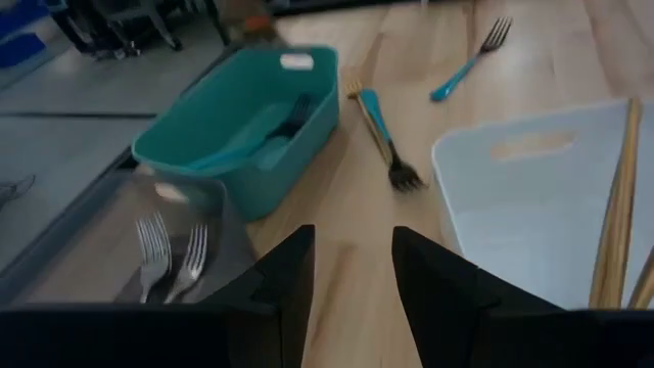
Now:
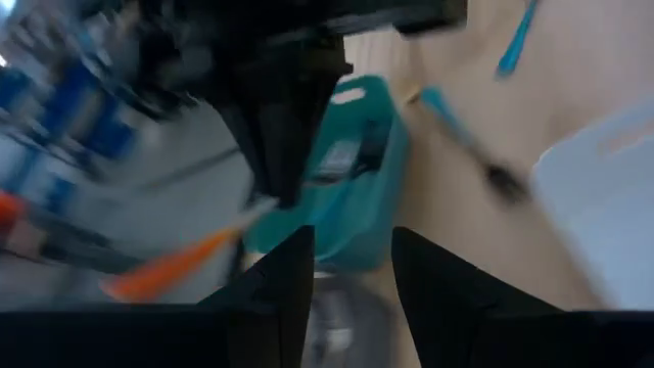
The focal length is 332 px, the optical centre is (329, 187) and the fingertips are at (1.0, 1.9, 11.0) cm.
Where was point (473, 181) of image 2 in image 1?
[380, 175]
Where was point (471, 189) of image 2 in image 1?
[376, 182]
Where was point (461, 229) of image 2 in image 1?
[354, 208]
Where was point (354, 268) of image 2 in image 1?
[238, 208]
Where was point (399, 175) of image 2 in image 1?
[315, 145]
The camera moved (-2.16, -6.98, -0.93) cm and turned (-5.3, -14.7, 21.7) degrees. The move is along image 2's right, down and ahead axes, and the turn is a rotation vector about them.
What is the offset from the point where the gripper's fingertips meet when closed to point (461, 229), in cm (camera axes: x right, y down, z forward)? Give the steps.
In image 1: (354, 208)
Lens distortion: small
Without the rotation = (354, 208) rotated by (5.3, 14.7, -21.7) degrees = (442, 150)
Parallax in y = 150 - 229 = -79 px
Pixels from centre = 150 - 187 = -37 px
Depth = (focal length * move down - pixels from centre * move ahead) / parallax = (332 * (-6.98) - (-37) * (-0.93)) / (-79) = (-2317.36 - 34.41) / (-79) = -2351.77 / (-79) = 29.8 cm
Right of the camera = (x - centre x) * depth / focal length = (461 - 329) * 29.8 / 332 = 11.8 cm
Down from the camera = (y - centre y) * depth / focal length = (229 - 187) * 29.8 / 332 = 3.8 cm
From the fingertips = (right, down, depth) - fingertips = (11.8, 3.8, 29.8) - (1.0, 1.9, 11.0) = (10.8, 1.9, 18.8) cm
Would the fingertips close on that exact spot? no
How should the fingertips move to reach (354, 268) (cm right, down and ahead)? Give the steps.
In image 1: (238, 208)
Lens distortion: small
Without the rotation = (238, 208) rotated by (5.3, 14.7, -21.7) degrees = (332, 193)
Parallax in y = 193 - 268 = -75 px
Pixels from centre = 193 - 187 = 6 px
Depth = (focal length * move down - pixels from centre * move ahead) / parallax = (332 * (-6.98) - 6 * (-0.93)) / (-75) = (-2317.36 - (-5.58)) / (-75) = -2311.78 / (-75) = 30.8 cm
Right of the camera = (x - centre x) * depth / focal length = (354 - 329) * 30.8 / 332 = 2.3 cm
Down from the camera = (y - centre y) * depth / focal length = (268 - 187) * 30.8 / 332 = 7.5 cm
From the fingertips = (right, down, depth) - fingertips = (2.3, 7.5, 30.8) - (1.0, 1.9, 11.0) = (1.3, 5.6, 19.8) cm
Would the fingertips close on that exact spot? no
